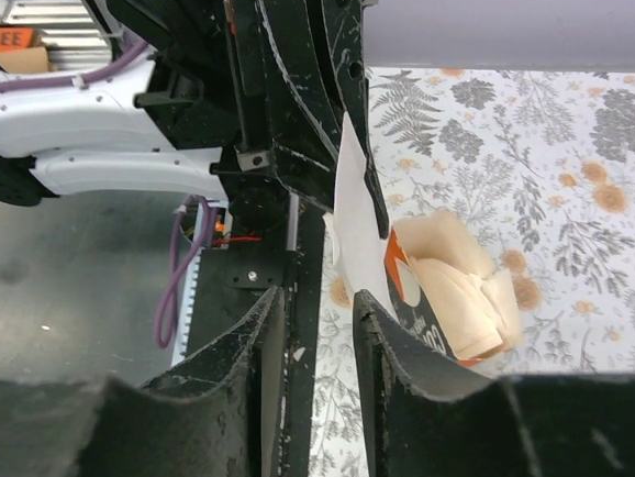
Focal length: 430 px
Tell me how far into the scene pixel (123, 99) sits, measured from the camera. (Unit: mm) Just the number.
333
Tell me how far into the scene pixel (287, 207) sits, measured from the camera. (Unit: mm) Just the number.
512
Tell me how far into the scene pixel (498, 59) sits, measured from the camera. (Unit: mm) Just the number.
692
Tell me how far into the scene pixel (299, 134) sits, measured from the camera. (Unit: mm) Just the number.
233
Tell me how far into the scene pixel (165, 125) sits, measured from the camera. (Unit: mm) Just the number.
341
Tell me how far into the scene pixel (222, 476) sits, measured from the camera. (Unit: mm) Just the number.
67
